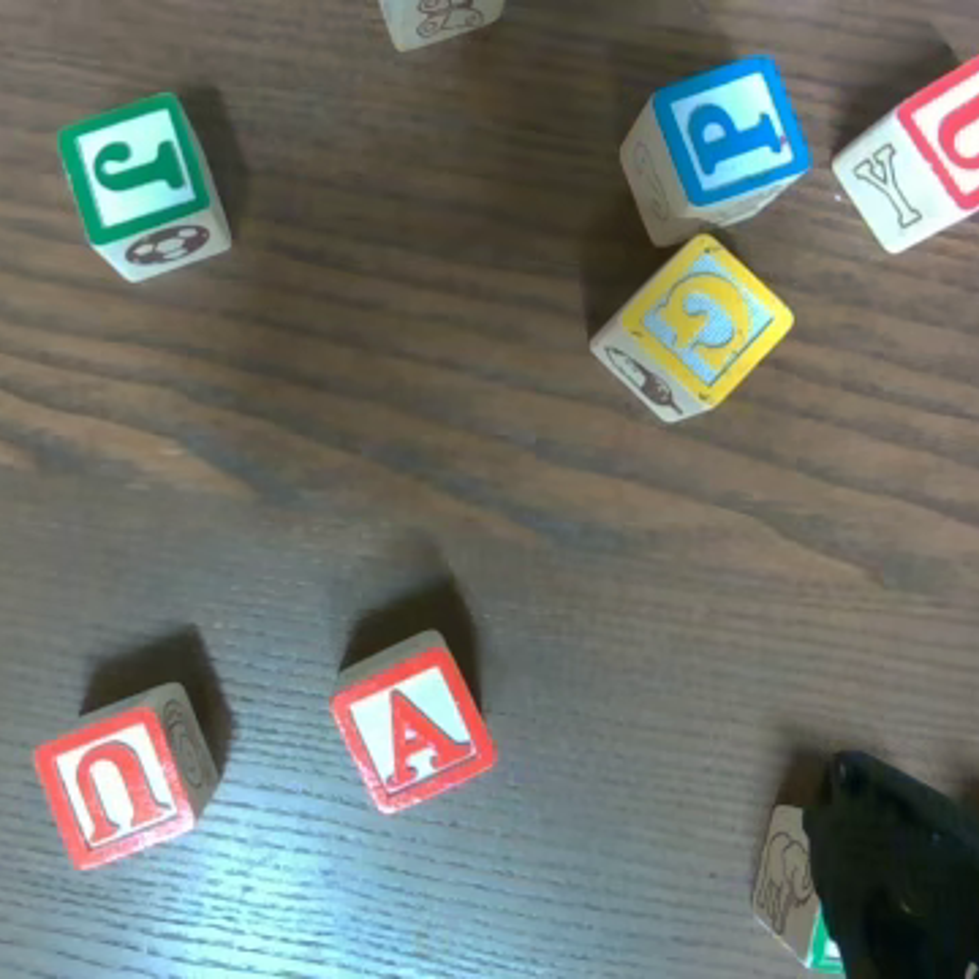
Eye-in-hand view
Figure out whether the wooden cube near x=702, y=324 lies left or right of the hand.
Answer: right
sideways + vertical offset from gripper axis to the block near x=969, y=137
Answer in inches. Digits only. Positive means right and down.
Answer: [5, -2]
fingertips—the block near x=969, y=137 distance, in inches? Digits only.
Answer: 8
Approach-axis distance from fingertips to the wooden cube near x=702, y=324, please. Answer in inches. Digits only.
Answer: 5
